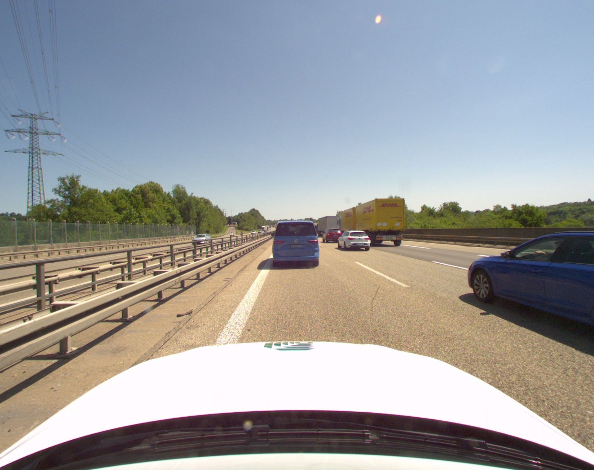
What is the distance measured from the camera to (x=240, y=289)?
750 cm

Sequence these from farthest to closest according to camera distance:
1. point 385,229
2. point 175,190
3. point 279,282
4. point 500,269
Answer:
point 175,190 > point 385,229 > point 279,282 > point 500,269

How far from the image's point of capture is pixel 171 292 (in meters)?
6.80

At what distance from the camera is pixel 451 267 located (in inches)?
464

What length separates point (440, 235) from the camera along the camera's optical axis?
30658 millimetres

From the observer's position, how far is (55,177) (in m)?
63.4

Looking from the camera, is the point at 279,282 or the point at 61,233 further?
the point at 61,233

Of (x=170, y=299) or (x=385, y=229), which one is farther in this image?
(x=385, y=229)

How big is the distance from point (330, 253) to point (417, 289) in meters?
11.0

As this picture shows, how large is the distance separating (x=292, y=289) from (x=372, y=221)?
20320mm

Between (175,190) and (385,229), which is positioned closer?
(385,229)

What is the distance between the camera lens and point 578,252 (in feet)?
14.4

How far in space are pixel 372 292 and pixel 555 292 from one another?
130 inches

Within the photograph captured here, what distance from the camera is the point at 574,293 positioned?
435 cm

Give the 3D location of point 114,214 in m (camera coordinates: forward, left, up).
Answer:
(72.59, 45.38, 4.97)

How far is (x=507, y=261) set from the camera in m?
5.65

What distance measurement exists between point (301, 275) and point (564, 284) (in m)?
6.55

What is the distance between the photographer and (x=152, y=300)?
5.86m

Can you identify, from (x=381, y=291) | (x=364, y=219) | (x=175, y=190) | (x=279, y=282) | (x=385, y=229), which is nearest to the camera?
(x=381, y=291)

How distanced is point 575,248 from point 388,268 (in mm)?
7005

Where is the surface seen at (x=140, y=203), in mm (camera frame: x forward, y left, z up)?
(74490, 39791, 7858)

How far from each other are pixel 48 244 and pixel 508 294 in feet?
123

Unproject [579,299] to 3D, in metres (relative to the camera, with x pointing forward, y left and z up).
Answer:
(4.30, -3.85, -0.87)
